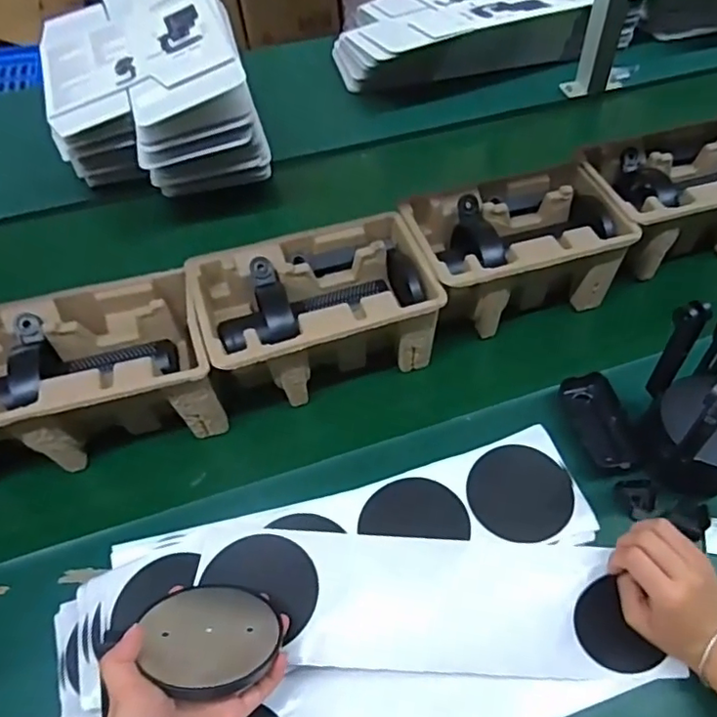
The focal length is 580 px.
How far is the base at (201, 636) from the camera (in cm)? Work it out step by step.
Edges: (141, 644), (282, 644)
Actual span ≈ 10.2 cm
Span in the image = 282 - 141 = 141 px
Distance = focal length · actual span / span in the image = 580 · 10.2 / 141 = 42.0 cm
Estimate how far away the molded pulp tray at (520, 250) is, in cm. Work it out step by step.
Edges: (438, 281), (636, 224)
Actual span ≈ 23.2 cm
Span in the image = √((636 - 438)² + (281 - 224)²) = 206 px
Distance = focal length · actual span / span in the image = 580 · 23.2 / 206 = 65.3 cm
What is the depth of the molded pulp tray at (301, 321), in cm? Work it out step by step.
Edges: (205, 350), (445, 291)
Actual span ≈ 25.4 cm
Span in the image = √((445 - 205)² + (350 - 291)²) = 247 px
Distance = focal length · actual span / span in the image = 580 · 25.4 / 247 = 59.6 cm
